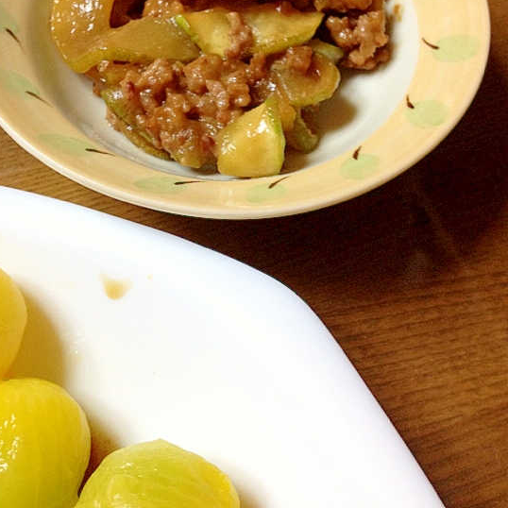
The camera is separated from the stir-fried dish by 11.5 inches.
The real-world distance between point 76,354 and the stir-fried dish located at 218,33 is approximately 4.2 inches.
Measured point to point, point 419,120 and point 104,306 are 4.0 inches apart.
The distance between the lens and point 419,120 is 10.6 inches.
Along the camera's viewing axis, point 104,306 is 9.1 inches out.
